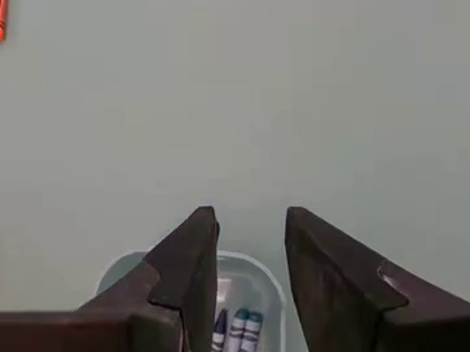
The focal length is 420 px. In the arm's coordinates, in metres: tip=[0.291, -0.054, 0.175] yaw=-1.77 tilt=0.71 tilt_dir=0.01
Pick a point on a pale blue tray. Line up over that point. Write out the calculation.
Pale blue tray: at (249, 302)
Where the gripper would land: (275, 272)
Gap right in the picture ≈ -0.018 m
Gap up in the picture ≈ -0.018 m
Picture right, in the arm's axes = (cos(yaw), sin(yaw)) = (cos(-1.77), sin(-1.77)) = (-0.198, -0.980)
Picture up, in the arm's axes = (-sin(yaw), cos(yaw)) = (0.980, -0.198)
Move = gap right × picture right + gap up × picture up = -0.018 × (-0.198, -0.980) + (-0.018) × (0.980, -0.198) = (-0.014, 0.021) m
Goal = tip + move = (0.291, -0.054) + (-0.014, 0.021) = (0.277, -0.033) m
Distance to move = √((-0.014)² + 0.021²) = 0.025 m
Lined up before moving (within 0.02 m)? 0.025 ≥ 0.02, so no
